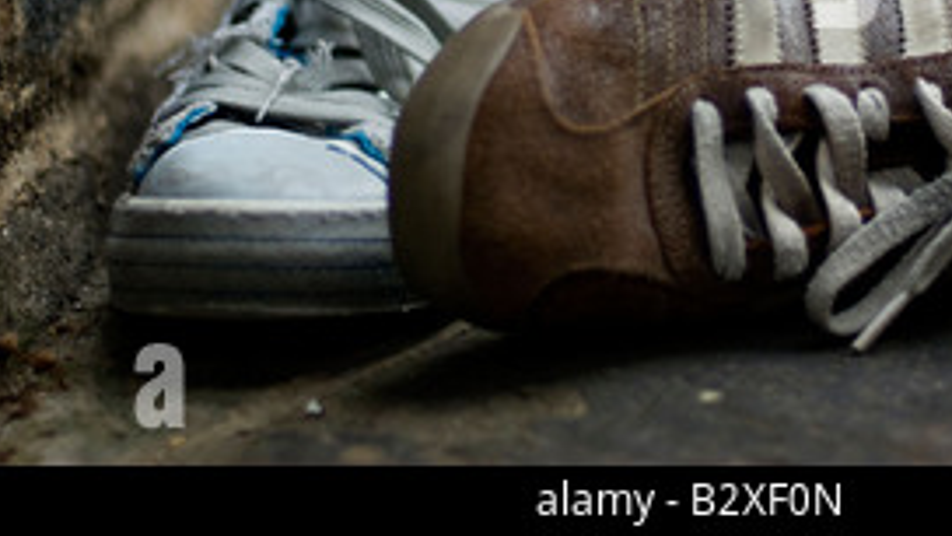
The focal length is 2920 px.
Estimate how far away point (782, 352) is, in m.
0.87
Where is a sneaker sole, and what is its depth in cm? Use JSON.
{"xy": [250, 260], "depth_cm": 86.1}
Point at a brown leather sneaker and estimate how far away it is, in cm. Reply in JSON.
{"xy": [848, 131], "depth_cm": 86.9}
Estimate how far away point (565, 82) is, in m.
0.85
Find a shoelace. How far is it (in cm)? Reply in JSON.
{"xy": [932, 204], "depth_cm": 87.4}
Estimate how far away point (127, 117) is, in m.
1.03
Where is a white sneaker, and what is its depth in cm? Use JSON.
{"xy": [302, 103], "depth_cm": 91.4}
